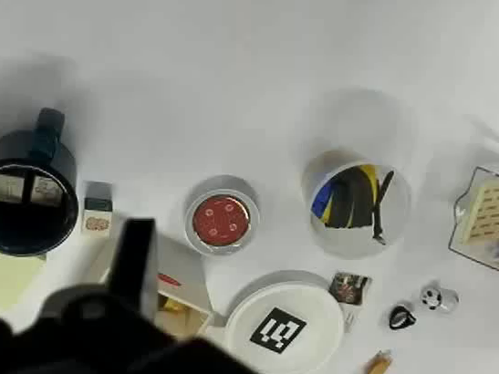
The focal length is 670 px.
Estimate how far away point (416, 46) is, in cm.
72.2
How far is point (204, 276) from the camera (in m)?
0.794
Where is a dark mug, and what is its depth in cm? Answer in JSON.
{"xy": [18, 194], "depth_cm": 67.5}
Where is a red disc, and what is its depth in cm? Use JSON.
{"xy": [221, 224], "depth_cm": 75.8}
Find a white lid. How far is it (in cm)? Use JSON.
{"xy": [285, 322], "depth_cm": 83.1}
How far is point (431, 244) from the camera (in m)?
0.823
